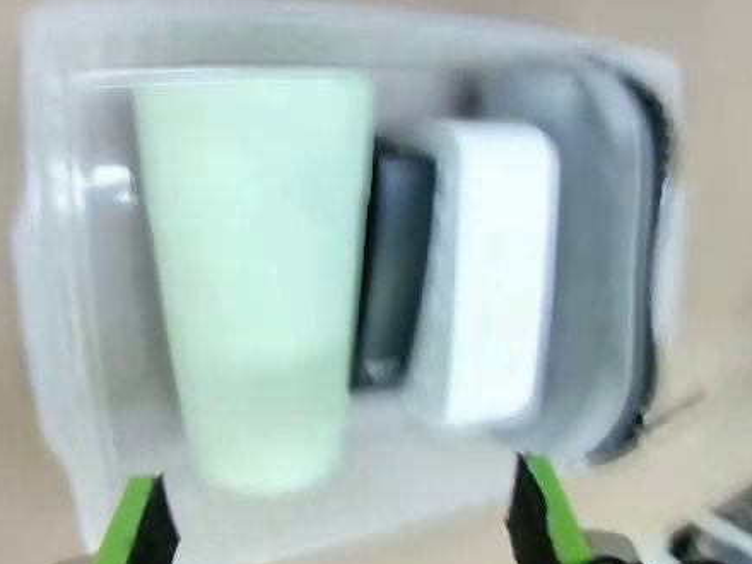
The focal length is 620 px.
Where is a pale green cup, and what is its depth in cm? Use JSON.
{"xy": [253, 158], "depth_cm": 21.0}
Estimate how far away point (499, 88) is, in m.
0.27
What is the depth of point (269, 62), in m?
0.26
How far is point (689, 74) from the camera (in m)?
0.37
